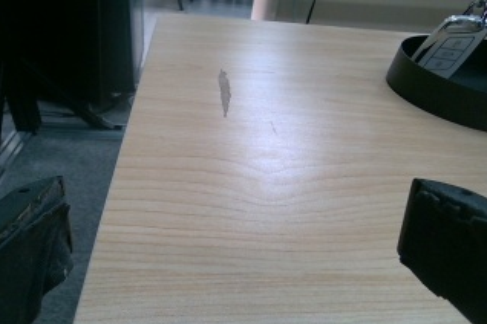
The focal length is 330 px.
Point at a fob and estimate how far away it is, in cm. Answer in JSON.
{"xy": [458, 34], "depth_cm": 28.3}
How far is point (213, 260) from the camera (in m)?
0.152
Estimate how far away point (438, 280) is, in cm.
7.9
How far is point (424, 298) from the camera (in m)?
0.145
